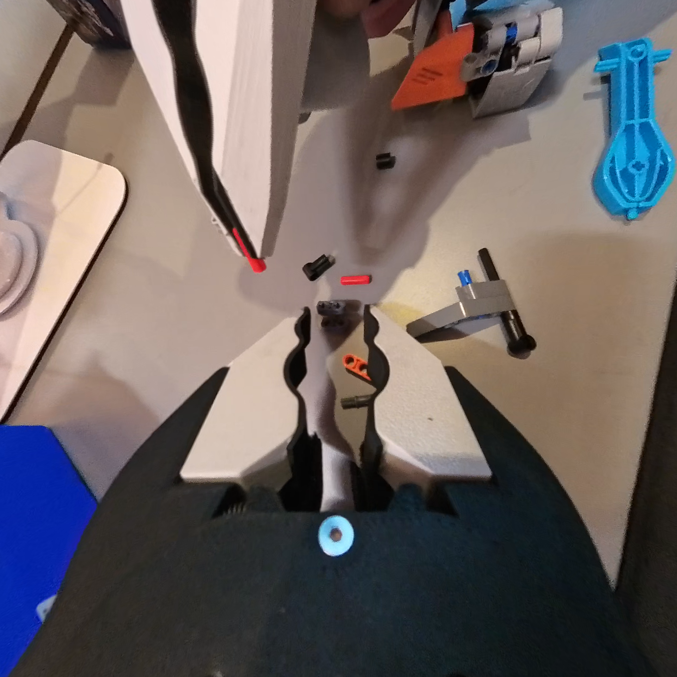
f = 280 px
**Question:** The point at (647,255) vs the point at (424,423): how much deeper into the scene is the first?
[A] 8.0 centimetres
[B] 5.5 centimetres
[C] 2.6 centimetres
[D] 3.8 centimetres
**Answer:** B

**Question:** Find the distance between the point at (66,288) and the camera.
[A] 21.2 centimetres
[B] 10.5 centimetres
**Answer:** A

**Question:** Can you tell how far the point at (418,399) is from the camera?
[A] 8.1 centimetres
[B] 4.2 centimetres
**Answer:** A

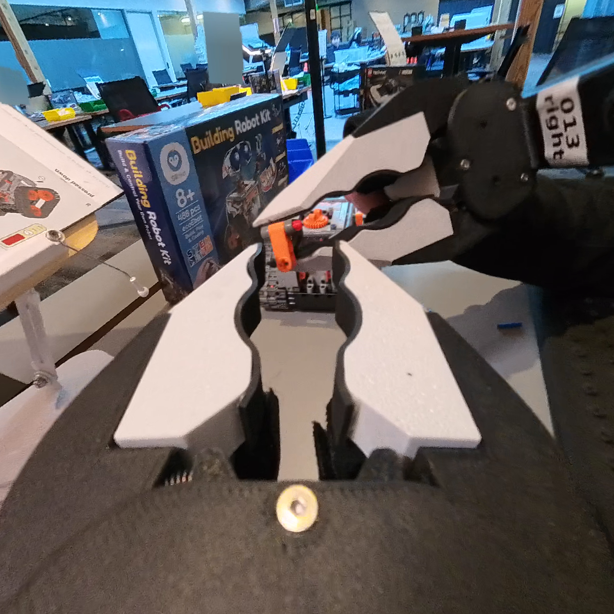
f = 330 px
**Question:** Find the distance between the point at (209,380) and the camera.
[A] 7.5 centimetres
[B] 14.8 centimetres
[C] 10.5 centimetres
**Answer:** A

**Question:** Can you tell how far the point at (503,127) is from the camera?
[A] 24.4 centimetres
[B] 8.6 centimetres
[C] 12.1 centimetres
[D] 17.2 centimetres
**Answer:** D

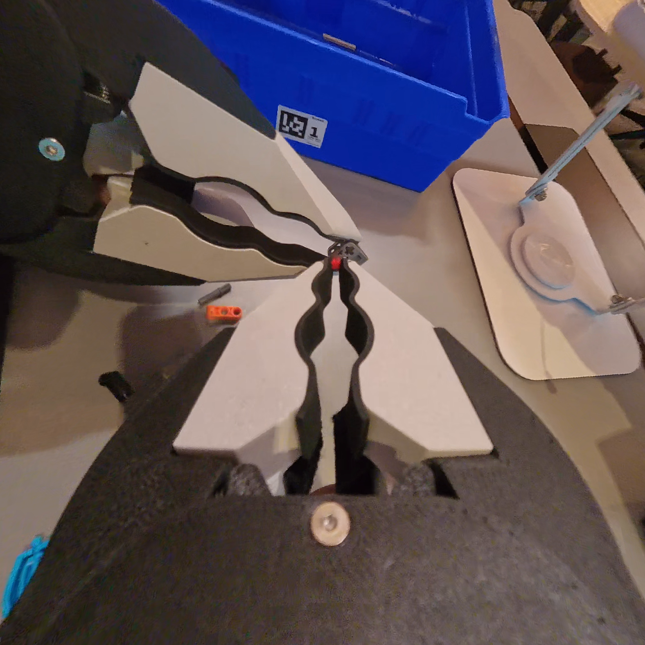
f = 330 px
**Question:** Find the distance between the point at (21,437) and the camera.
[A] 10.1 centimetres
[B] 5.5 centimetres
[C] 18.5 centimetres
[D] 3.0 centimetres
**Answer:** C

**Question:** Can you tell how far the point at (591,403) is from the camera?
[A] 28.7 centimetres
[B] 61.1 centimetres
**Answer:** A

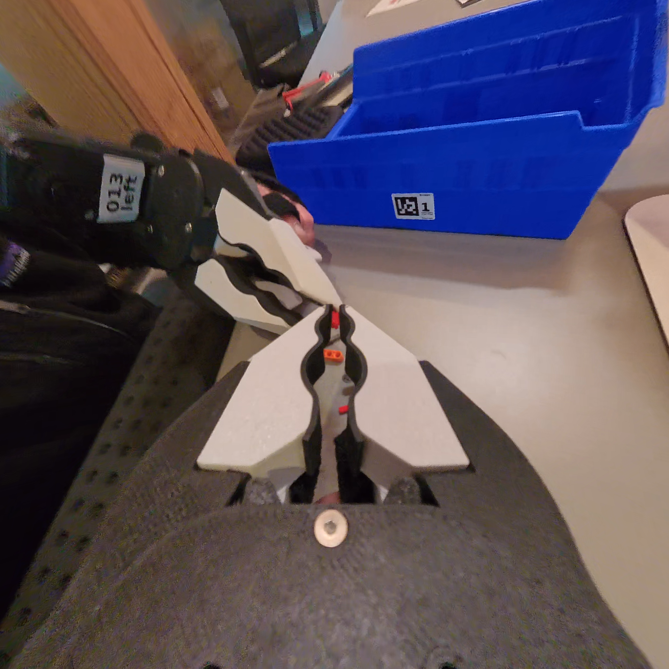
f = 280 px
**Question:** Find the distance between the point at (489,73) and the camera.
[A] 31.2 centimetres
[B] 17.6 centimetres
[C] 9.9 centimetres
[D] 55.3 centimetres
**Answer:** A

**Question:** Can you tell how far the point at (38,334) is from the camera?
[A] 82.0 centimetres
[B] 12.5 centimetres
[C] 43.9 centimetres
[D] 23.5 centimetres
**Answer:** D

